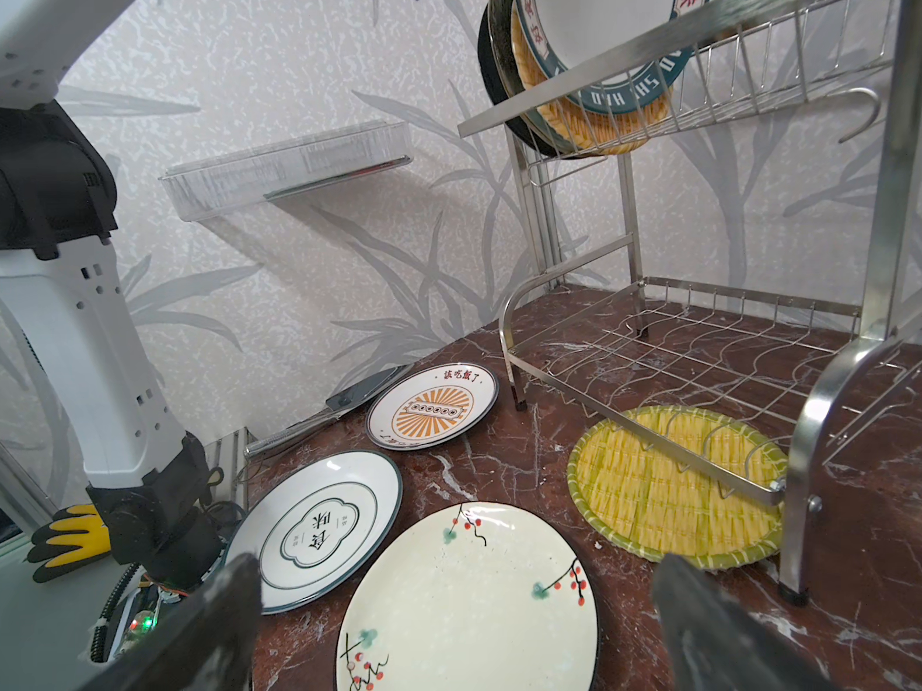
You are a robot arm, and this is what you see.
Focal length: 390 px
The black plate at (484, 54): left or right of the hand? The answer is right.
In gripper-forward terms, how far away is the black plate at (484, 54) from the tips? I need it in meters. Estimated 0.369 meters.
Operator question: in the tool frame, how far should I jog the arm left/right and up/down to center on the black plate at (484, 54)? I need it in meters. It's 0.033 meters right and 0.149 meters up in the gripper's frame.
